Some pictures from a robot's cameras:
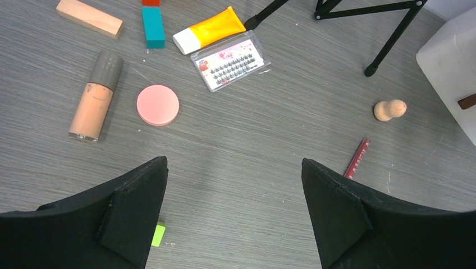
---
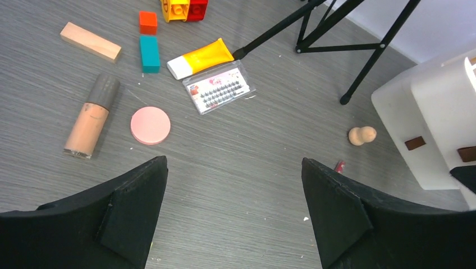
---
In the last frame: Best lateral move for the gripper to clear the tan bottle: right.
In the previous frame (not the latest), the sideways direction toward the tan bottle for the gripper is left.
